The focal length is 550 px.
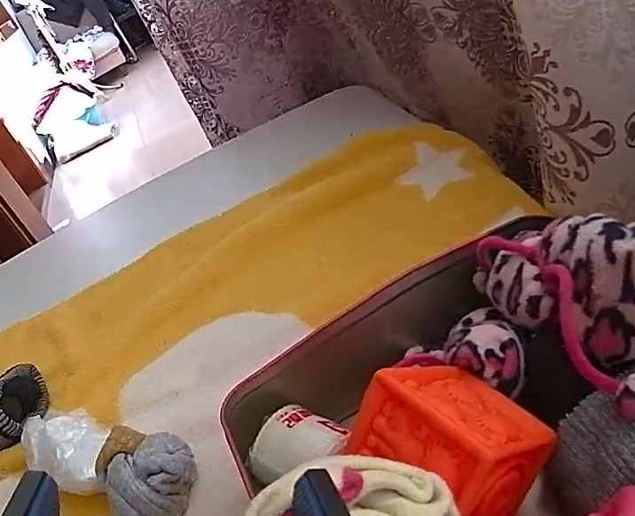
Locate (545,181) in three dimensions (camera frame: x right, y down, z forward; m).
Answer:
(0.141, -0.050, 0.310)

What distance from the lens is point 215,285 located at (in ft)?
1.22

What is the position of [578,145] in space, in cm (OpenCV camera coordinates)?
(14.0, -6.2, 26.1)

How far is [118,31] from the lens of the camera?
12.992ft

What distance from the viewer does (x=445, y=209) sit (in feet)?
1.18

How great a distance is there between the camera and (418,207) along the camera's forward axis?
37.1 cm

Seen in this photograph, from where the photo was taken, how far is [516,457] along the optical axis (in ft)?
0.49

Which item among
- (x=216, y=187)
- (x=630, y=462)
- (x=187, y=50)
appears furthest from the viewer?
(x=187, y=50)

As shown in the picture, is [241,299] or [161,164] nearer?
[241,299]

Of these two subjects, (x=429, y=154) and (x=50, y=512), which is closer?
(x=50, y=512)

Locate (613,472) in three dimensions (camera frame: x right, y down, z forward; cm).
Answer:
(10.4, 6.4, 15.3)

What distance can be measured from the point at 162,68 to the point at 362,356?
3.92 m

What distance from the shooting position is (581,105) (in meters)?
0.24

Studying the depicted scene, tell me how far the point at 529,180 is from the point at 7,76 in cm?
361.3

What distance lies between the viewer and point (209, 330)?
1.108 ft

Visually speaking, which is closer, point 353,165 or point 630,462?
point 630,462

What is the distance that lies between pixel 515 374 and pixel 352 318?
7.3 centimetres

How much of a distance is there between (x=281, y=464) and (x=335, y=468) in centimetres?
7.7

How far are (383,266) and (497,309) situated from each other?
0.12m

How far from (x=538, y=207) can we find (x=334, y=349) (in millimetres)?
186

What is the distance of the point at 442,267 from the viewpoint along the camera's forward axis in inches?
9.45

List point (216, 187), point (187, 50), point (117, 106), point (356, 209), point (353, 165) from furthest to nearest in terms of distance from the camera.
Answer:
point (117, 106) > point (187, 50) > point (216, 187) > point (353, 165) > point (356, 209)

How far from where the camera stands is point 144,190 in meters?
0.57
